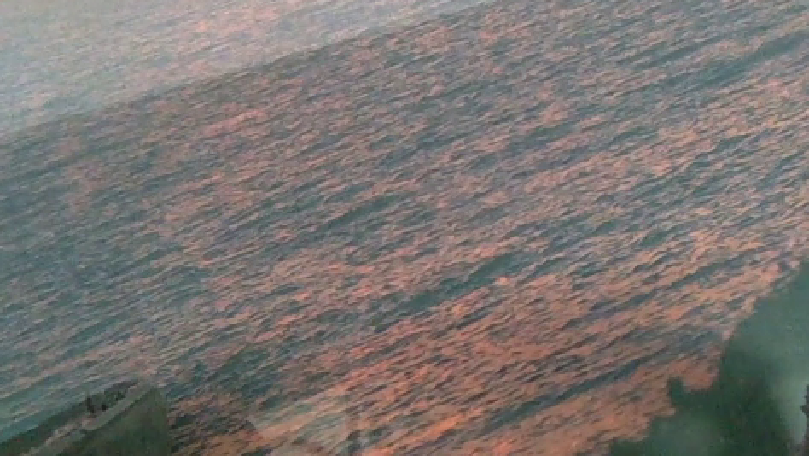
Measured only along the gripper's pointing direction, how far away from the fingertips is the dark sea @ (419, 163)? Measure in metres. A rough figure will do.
0.03 metres
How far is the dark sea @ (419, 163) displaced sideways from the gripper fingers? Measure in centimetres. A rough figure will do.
Left by 1 centimetre
